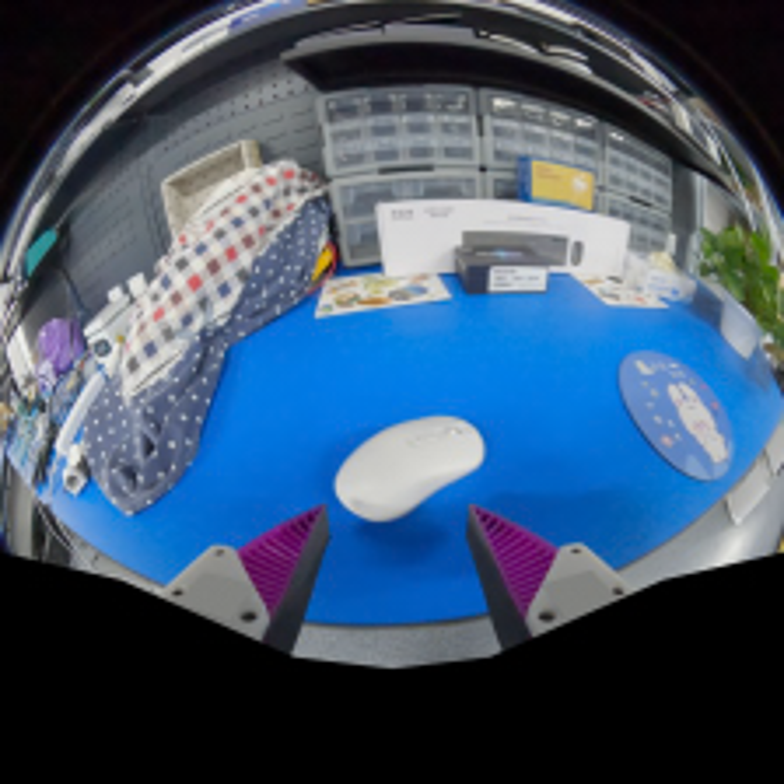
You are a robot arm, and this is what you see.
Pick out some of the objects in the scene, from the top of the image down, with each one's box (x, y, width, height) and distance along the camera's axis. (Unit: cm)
beige storage basket: [161, 140, 101, 98]; 50.6 cm
checkered cloth: [119, 161, 203, 241]; 34.9 cm
yellow box: [532, 161, 63, 49]; 39.0 cm
clear plastic drawer cabinet: [329, 172, 154, 94]; 48.3 cm
navy polka dot cloth: [84, 200, 245, 314]; 25.9 cm
white cardboard box: [374, 200, 256, 76]; 47.5 cm
small black box: [455, 231, 126, 63]; 43.5 cm
colorful printed card: [315, 273, 137, 45]; 49.4 cm
colorful printed card: [574, 276, 94, 32]; 45.4 cm
white computer mouse: [336, 416, 150, 106]; 21.0 cm

